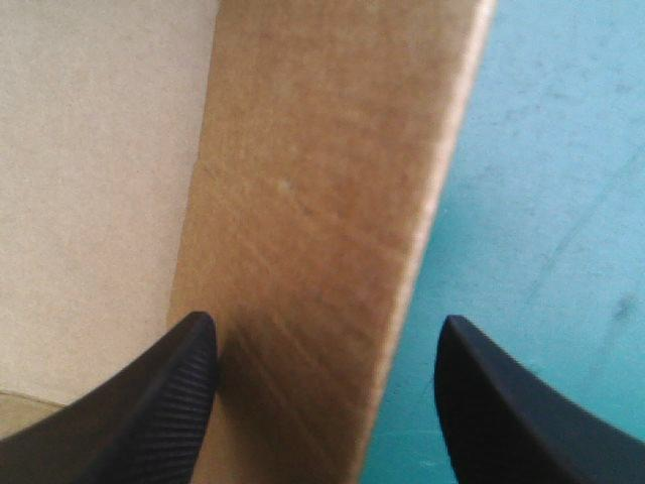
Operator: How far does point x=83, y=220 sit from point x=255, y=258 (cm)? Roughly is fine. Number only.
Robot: 10
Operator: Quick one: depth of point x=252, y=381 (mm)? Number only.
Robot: 115
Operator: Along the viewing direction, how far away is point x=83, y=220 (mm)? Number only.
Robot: 189
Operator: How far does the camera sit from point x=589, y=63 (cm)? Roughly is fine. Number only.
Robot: 16
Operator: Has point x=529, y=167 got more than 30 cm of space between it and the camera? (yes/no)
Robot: No.
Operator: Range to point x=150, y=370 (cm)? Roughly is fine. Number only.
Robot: 9
